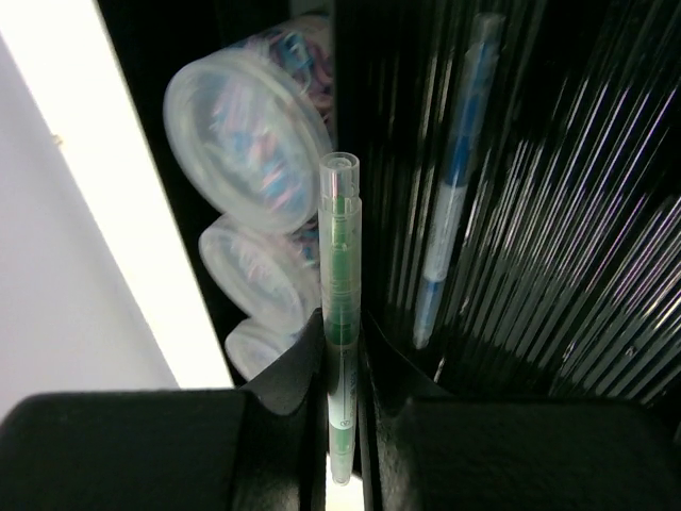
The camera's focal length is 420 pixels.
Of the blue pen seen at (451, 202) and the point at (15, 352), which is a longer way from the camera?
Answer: The point at (15, 352).
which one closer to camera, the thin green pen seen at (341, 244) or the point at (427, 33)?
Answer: The thin green pen seen at (341, 244).
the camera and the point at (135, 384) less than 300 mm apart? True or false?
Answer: False.
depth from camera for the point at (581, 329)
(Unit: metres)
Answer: Around 0.164 m.
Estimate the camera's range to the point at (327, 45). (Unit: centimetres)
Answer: Around 13.2 cm.
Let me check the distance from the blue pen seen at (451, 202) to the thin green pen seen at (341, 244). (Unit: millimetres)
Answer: Around 69 mm.
